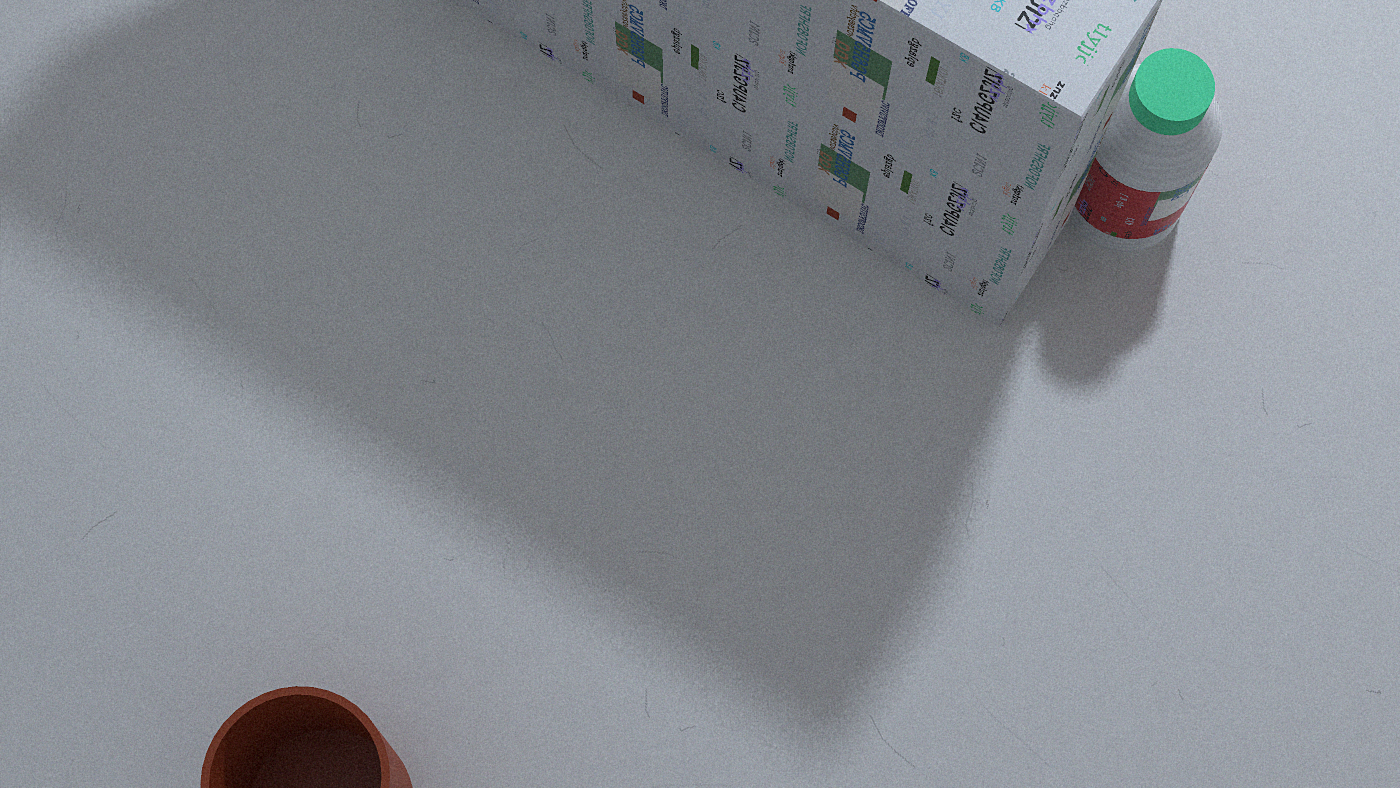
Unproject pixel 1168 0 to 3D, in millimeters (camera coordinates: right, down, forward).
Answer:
(203, -170, 982)

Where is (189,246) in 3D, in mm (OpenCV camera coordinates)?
(-212, -61, 944)

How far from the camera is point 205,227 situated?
94.7 centimetres

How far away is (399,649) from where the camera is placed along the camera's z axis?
0.893 meters

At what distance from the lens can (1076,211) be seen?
0.938 metres

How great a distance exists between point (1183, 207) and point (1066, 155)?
16.7 centimetres

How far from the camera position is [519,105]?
0.965 m

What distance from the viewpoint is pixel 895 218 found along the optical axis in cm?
90.2

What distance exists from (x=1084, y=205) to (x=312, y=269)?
319 mm

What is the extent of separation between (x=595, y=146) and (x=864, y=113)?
0.162 m

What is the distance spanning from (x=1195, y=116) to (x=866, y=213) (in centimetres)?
13.9

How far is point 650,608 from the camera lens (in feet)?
2.948

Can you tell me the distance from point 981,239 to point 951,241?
0.81 inches

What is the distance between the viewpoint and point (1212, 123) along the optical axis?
872 mm

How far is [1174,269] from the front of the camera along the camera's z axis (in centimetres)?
94.4

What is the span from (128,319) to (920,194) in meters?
0.329

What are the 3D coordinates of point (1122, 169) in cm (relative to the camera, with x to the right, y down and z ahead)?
(16.3, -8.7, 87.7)

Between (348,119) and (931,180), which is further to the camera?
(348,119)

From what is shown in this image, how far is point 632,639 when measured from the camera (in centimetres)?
89.5
